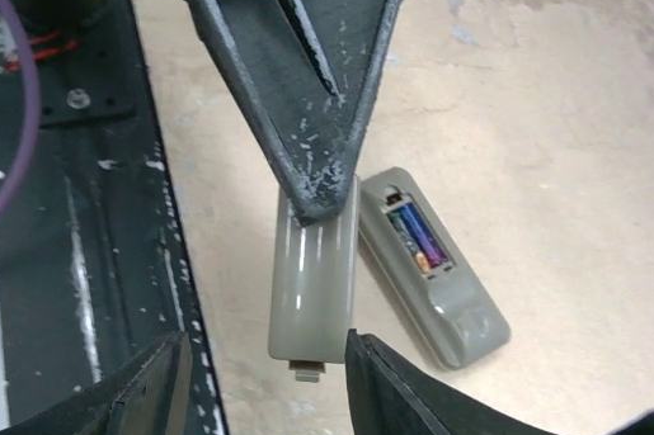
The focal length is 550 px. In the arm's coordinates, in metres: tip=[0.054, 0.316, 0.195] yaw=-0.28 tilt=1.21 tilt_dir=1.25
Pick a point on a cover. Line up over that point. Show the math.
Cover: at (311, 284)
Spot straight below the gripper: (265, 340)
Error right in the picture ~ 0.013 m
Error up in the picture ~ 0.014 m
Picture right, in the arm's axes = (cos(yaw), sin(yaw)) = (cos(-0.28), sin(-0.28)) = (0.961, -0.276)
Picture up, in the arm's axes = (-sin(yaw), cos(yaw)) = (0.276, 0.961)
Move = error right * picture right + error up * picture up = 0.013 * (0.961, -0.276) + 0.014 * (0.276, 0.961) = (0.016, 0.010) m
Goal = tip + move = (0.054, 0.316) + (0.016, 0.010) = (0.070, 0.326) m
Length of the move = sqrt(0.016**2 + 0.010**2) = 0.019 m
Lined up to begin with (within 0.02 m)? 0.019 < 0.02, so yes
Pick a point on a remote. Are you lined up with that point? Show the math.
Remote: at (457, 316)
Spot straight below the gripper: (265, 340)
Error right in the picture ~ 0.129 m
Error up in the picture ~ 0.048 m
Picture right, in the arm's axes = (cos(yaw), sin(yaw)) = (cos(-0.28), sin(-0.28)) = (0.961, -0.276)
Picture up, in the arm's axes = (-sin(yaw), cos(yaw)) = (0.276, 0.961)
Move = error right * picture right + error up * picture up = 0.129 * (0.961, -0.276) + 0.048 * (0.276, 0.961) = (0.137, 0.011) m
Goal = tip + move = (0.054, 0.316) + (0.137, 0.011) = (0.191, 0.327) m
Length of the move = sqrt(0.137**2 + 0.011**2) = 0.137 m
Lined up (within 0.02 m)? 0.137 >= 0.02, so no
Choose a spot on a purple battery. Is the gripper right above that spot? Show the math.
Purple battery: at (417, 237)
Spot straight below the gripper: (265, 340)
Error right in the picture ~ 0.109 m
Error up in the picture ~ 0.099 m
Picture right, in the arm's axes = (cos(yaw), sin(yaw)) = (cos(-0.28), sin(-0.28)) = (0.961, -0.276)
Picture up, in the arm's axes = (-sin(yaw), cos(yaw)) = (0.276, 0.961)
Move = error right * picture right + error up * picture up = 0.109 * (0.961, -0.276) + 0.099 * (0.276, 0.961) = (0.132, 0.065) m
Goal = tip + move = (0.054, 0.316) + (0.132, 0.065) = (0.186, 0.381) m
Length of the move = sqrt(0.132**2 + 0.065**2) = 0.147 m
Lined up (within 0.02 m)? 0.147 >= 0.02, so no
